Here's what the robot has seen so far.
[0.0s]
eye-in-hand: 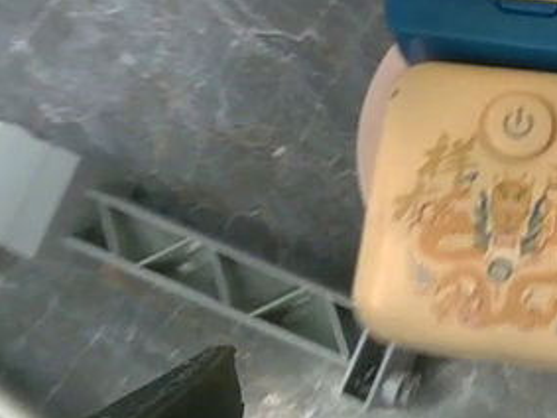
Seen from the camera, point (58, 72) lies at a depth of 0.308 m.
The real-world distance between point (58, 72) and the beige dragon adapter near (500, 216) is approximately 0.193 m.
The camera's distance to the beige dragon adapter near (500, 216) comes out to 0.157 m.
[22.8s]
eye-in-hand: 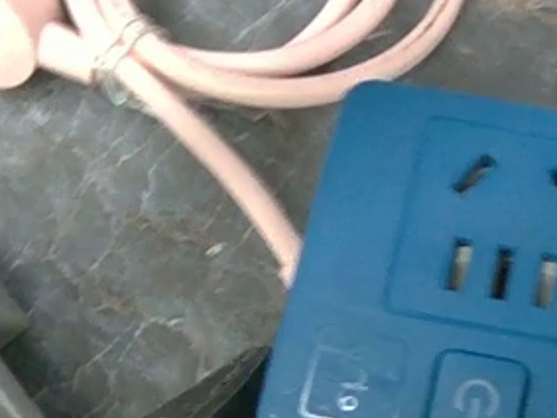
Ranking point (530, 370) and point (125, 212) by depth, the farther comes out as point (125, 212).
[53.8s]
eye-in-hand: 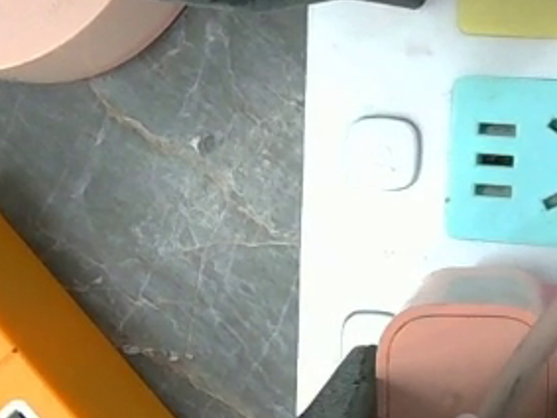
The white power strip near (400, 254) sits 0.181 m from the camera.
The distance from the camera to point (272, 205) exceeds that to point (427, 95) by 0.048 m.
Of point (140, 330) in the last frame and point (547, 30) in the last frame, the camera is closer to point (547, 30) in the last frame.
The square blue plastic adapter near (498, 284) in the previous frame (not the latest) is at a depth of 0.118 m.
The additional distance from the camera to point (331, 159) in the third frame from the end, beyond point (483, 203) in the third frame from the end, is 0.109 m.
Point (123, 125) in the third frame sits 0.237 m from the camera.
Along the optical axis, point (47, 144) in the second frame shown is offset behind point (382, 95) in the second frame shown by 0.114 m.
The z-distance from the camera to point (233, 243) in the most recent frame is 0.229 m.
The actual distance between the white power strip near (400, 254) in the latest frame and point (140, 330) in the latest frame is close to 0.088 m.
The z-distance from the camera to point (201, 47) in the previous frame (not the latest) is 0.245 m.
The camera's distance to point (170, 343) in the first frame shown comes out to 0.273 m.
